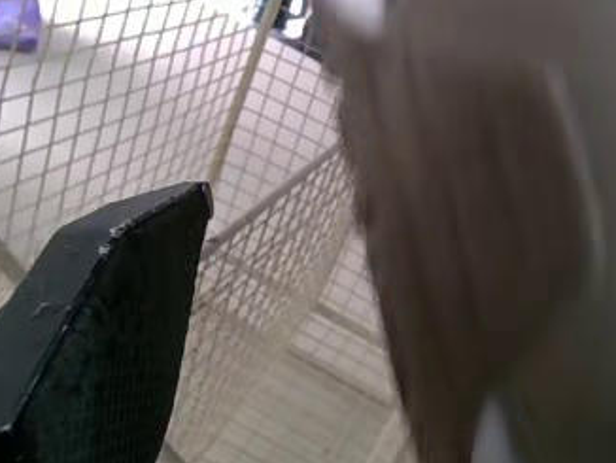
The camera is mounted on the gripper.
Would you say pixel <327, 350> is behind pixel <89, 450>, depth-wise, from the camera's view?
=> Yes
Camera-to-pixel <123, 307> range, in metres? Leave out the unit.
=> 0.077
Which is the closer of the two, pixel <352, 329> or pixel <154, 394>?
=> pixel <154, 394>
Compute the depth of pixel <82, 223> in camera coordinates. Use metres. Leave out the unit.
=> 0.083
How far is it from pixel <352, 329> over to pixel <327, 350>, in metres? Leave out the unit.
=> 0.018
